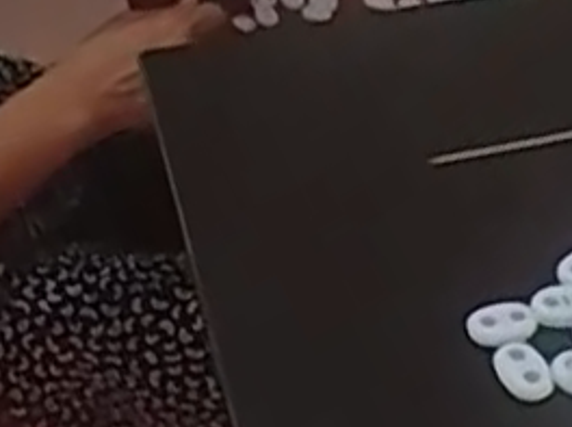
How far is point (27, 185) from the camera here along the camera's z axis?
842 millimetres

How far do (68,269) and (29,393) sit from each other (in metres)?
0.095

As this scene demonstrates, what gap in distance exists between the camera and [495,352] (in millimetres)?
435

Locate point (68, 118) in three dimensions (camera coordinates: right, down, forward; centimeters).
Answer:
(-14.0, -6.1, 83.7)

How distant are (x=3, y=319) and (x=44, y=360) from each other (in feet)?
0.139

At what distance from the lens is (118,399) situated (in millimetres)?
969

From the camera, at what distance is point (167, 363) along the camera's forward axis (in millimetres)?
961

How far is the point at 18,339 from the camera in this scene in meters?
0.935

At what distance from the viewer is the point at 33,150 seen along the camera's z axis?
2.734 feet

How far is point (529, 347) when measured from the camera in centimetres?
43.5

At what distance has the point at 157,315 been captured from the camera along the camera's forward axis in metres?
0.952

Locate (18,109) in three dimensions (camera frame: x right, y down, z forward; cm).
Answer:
(-17.0, -6.6, 82.6)

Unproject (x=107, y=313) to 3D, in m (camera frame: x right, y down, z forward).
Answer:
(-0.130, 0.072, 0.949)

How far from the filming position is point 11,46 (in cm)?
120.1
